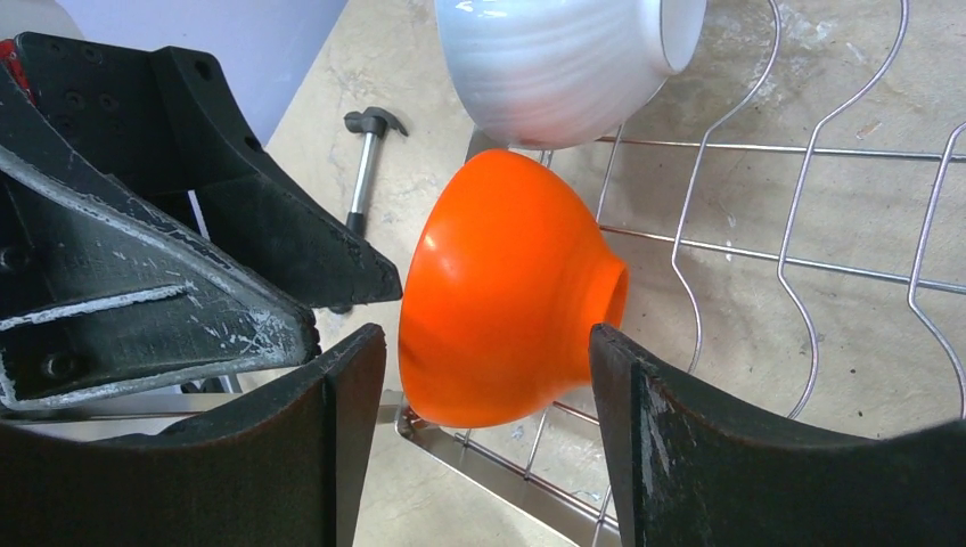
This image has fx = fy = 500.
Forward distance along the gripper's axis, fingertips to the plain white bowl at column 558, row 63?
about 7.5 cm

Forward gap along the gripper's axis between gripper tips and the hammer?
about 25.9 cm

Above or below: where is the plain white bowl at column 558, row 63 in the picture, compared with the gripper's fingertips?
above

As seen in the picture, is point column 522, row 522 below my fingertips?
yes

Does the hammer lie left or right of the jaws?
left

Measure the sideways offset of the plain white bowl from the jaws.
2.3 cm to the right

